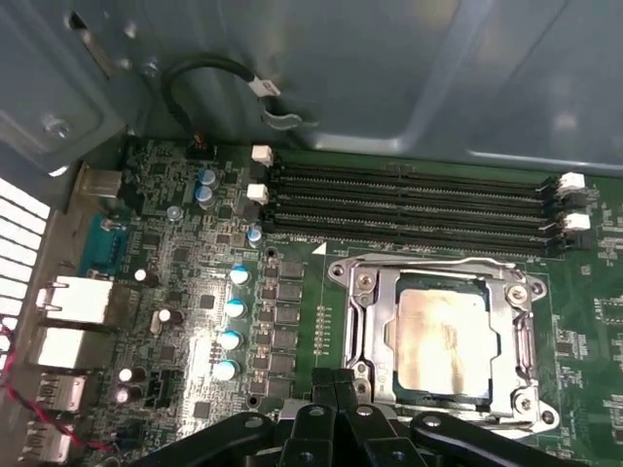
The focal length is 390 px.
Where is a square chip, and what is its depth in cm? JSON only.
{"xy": [284, 340], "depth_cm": 16.7}
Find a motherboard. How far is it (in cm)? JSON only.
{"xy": [243, 306], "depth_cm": 17.0}
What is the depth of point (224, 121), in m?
0.18
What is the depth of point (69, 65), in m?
0.12
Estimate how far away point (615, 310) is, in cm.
17.9
